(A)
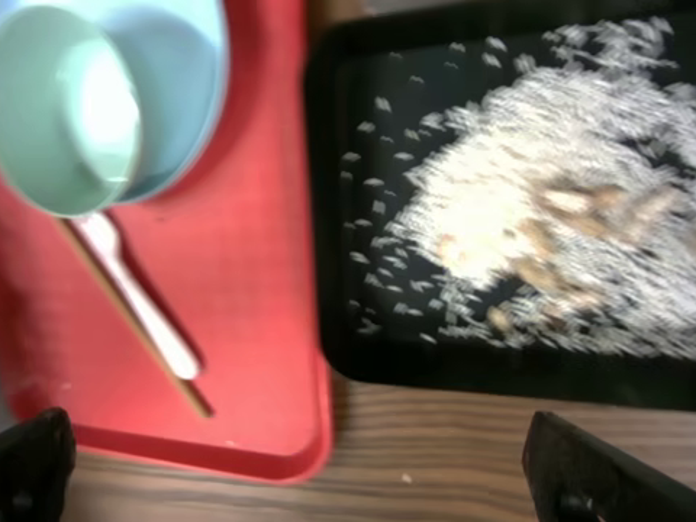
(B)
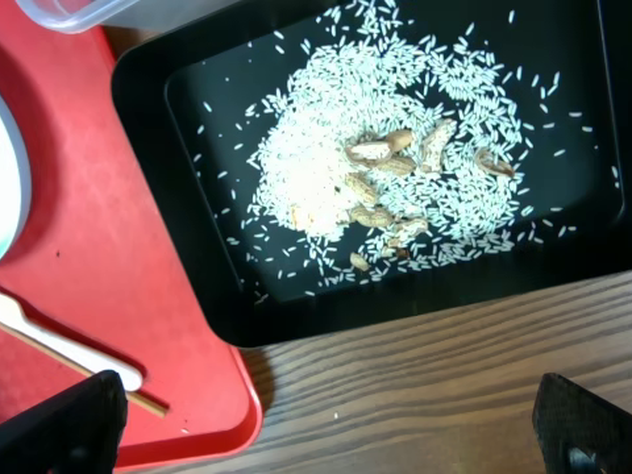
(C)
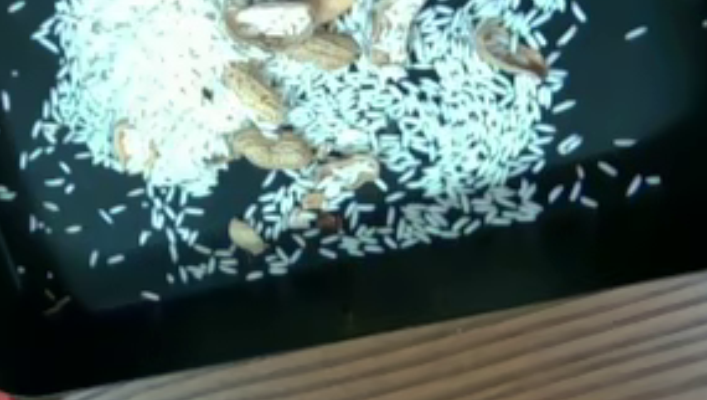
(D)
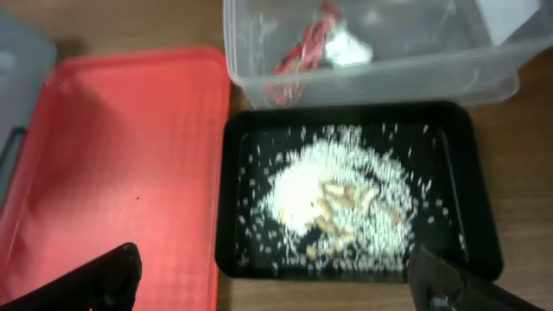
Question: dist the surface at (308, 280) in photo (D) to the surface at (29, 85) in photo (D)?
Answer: roughly 47.9 cm

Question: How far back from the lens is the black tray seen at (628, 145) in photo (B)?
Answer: roughly 22.4 cm

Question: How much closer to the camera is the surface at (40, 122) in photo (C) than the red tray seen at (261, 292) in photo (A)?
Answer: 4.8 cm

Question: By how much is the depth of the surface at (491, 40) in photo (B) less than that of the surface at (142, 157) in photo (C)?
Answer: 3.5 cm

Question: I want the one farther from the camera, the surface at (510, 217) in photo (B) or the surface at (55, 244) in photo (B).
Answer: the surface at (55, 244) in photo (B)

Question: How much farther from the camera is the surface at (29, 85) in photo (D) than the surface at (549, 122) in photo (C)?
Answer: 14.9 cm

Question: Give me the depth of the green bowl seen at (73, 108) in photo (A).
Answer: roughly 29.9 cm

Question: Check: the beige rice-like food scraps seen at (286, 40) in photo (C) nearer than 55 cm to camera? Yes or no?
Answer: yes

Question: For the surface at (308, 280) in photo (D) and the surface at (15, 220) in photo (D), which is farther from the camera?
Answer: the surface at (15, 220) in photo (D)

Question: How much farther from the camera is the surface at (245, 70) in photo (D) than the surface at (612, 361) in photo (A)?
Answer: 6.0 cm

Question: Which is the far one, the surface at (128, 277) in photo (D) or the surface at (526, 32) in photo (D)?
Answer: the surface at (526, 32) in photo (D)

